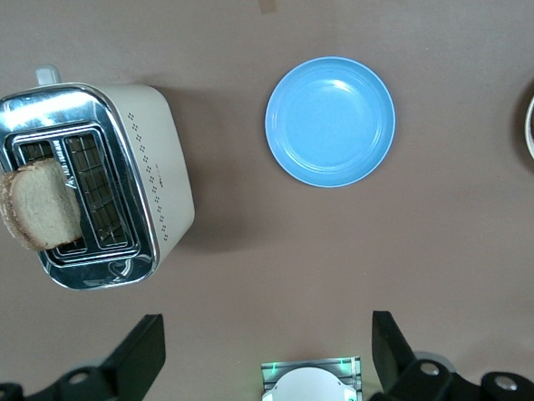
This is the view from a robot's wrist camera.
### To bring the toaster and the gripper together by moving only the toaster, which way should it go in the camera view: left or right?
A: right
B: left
A

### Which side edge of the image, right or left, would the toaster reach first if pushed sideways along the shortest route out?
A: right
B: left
B

